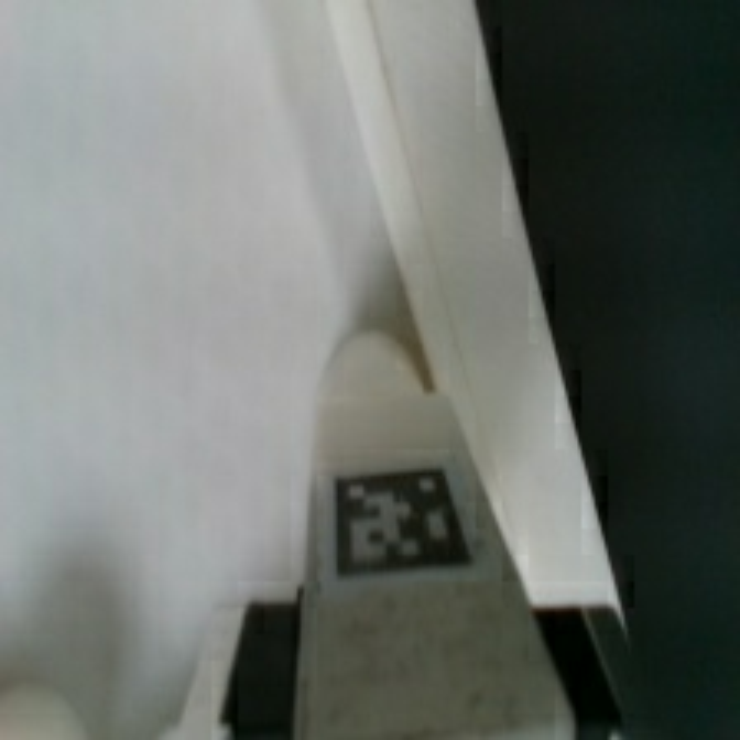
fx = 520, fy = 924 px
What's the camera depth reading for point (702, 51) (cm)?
14.7 centimetres
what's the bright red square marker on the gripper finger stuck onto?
The marker is black and white, not red; it's on the pale finger
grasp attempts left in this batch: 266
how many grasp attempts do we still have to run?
266 attempts
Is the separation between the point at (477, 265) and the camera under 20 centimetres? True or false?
True
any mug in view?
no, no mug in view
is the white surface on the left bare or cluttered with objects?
mostly bare
